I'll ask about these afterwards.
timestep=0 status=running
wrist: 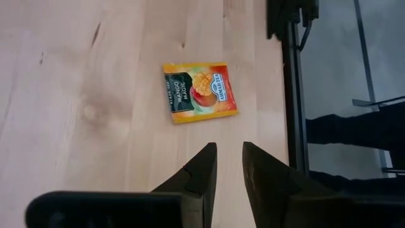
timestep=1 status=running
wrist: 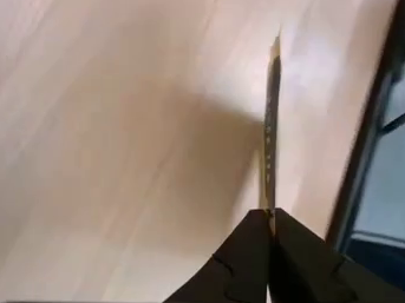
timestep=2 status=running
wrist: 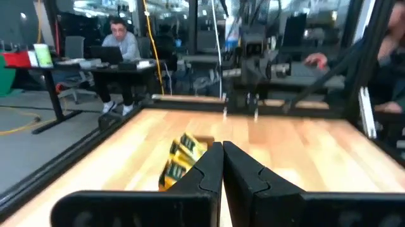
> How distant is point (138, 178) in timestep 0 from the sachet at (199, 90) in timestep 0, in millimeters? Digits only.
107
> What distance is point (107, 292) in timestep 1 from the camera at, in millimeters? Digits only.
119
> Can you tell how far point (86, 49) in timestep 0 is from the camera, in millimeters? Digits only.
193
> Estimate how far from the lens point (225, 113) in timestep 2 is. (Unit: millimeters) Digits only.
731
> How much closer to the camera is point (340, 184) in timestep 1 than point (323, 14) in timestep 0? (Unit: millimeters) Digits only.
1504
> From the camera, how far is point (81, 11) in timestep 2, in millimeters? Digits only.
3377
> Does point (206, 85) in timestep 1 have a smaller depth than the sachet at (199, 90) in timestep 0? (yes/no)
Yes
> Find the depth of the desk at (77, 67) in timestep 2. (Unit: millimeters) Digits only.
2133
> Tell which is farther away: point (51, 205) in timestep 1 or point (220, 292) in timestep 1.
point (51, 205) in timestep 1
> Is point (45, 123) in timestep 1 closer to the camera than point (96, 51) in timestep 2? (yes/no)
Yes
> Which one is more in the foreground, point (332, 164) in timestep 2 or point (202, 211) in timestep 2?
point (202, 211) in timestep 2
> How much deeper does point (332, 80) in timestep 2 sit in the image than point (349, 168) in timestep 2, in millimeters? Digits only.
463
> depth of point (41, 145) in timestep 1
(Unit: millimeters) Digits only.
101
